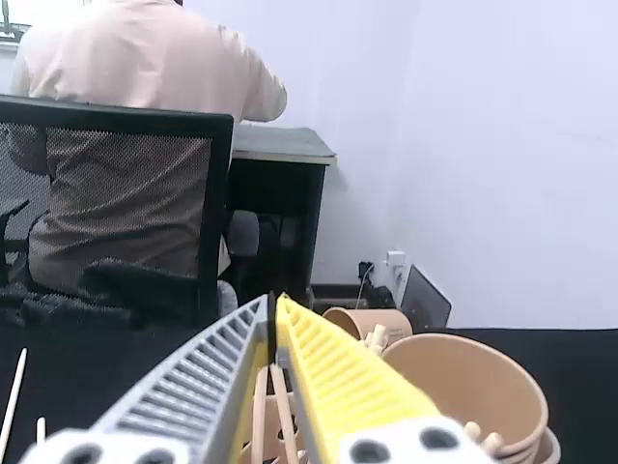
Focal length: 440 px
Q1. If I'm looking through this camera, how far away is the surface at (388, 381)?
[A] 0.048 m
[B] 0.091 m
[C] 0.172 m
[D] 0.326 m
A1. [B] 0.091 m

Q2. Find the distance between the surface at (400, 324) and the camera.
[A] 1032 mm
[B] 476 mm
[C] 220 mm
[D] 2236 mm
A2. [B] 476 mm

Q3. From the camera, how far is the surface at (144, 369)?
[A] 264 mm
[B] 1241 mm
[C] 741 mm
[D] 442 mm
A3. [D] 442 mm

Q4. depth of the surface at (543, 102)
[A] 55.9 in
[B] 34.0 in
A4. [B] 34.0 in

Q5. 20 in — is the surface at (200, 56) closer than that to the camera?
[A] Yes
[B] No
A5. [B] No

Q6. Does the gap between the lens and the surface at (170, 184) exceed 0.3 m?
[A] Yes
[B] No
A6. [A] Yes

